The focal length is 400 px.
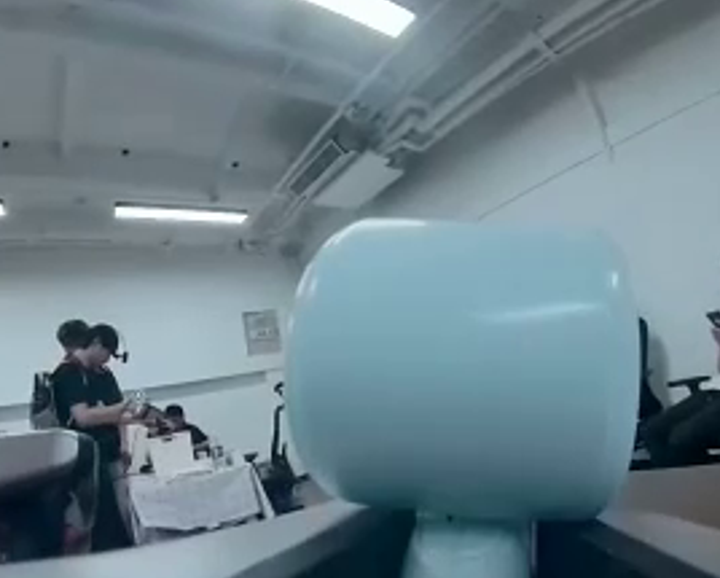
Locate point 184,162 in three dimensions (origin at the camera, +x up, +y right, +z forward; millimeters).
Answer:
(1219, -1771, 3998)

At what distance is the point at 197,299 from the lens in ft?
16.57

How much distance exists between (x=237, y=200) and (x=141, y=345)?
1.94 meters

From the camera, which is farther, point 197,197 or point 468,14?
point 197,197

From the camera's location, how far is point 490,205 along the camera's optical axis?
10.200ft

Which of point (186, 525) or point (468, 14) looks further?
point (468, 14)

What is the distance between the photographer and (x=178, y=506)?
1.85 meters

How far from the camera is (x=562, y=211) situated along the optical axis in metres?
2.55

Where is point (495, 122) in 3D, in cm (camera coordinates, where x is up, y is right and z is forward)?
(137.8, 105.0, 303.7)

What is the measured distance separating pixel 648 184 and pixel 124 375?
17.101 feet

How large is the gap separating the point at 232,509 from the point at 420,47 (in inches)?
130.58

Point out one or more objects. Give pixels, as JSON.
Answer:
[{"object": "fan", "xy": [460, 364]}]

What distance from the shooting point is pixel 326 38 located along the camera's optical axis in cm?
292.1

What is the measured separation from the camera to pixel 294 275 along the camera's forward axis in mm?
5796

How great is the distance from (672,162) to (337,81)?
8.646 feet

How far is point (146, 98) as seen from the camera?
10.158ft

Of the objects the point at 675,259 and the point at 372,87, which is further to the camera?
the point at 372,87

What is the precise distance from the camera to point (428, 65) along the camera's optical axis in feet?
9.26
